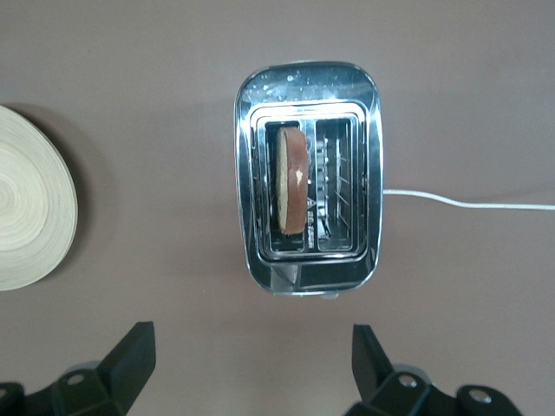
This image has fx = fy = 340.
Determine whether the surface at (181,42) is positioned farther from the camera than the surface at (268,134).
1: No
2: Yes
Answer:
2
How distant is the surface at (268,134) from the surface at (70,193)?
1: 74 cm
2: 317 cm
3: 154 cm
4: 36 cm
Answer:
4
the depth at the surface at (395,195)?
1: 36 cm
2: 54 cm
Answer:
2
